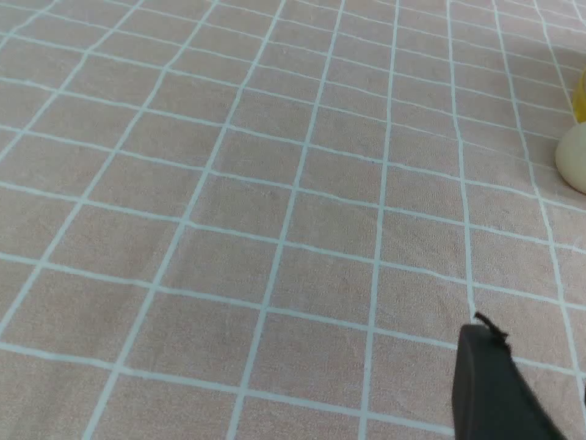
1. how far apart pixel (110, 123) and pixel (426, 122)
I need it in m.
It comes to 0.202 metres.
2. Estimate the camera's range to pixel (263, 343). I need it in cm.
I'd estimate 22.8 centimetres.
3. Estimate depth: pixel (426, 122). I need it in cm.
37.4 centimetres, roughly.
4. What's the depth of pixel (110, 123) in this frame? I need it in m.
0.313 metres from the camera.
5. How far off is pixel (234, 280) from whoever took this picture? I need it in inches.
Depth: 9.8 inches.
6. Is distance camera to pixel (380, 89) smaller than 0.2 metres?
no
